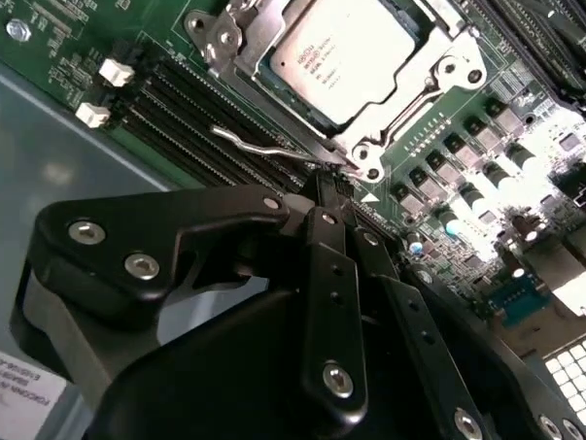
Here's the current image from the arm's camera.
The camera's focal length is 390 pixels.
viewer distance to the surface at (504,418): 8.2 centimeters
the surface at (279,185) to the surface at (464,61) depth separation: 3.3 centimeters
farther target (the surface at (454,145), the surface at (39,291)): The surface at (454,145)
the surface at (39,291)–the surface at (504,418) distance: 9.8 centimeters
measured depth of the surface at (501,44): 14.2 centimeters
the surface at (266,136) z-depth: 16.5 centimeters
